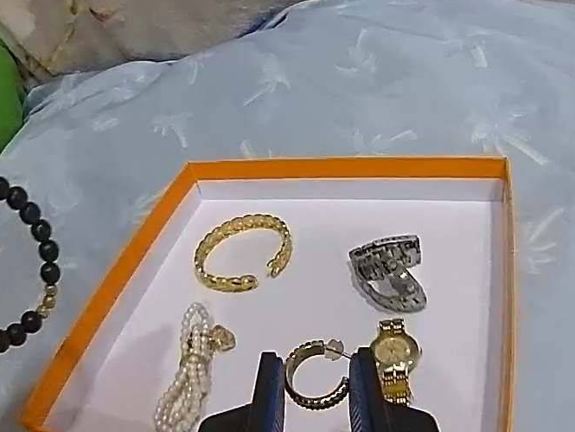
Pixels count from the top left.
Query: Would the gripper, opening to 1 centimetre, be too small for the silver watch at (390,276)?
(A) No
(B) Yes
Result: (B) Yes
Query: The gold cuff is the destination. Which way should the gold watch at (394,356) be pushed: left or right?
(A) right
(B) left
Result: (B) left
Query: Considering the location of the orange box at (106,315), what displacement along the camera's left/right, up/down and forward/back would the gold watch at (394,356) need to reach it?
(A) right: 14.8 centimetres, up: 1.1 centimetres, forward: 3.9 centimetres
(B) left: 14.8 centimetres, up: 1.1 centimetres, forward: 3.9 centimetres
Result: (B) left: 14.8 centimetres, up: 1.1 centimetres, forward: 3.9 centimetres
Query: quick one: does the silver watch at (390,276) move right or left to get to the orange box at (106,315)?
(A) right
(B) left
Result: (B) left
Query: Toward the gold watch at (394,356) in the image: is the silver watch at (390,276) moved up or down?
(A) down
(B) up
Result: (A) down
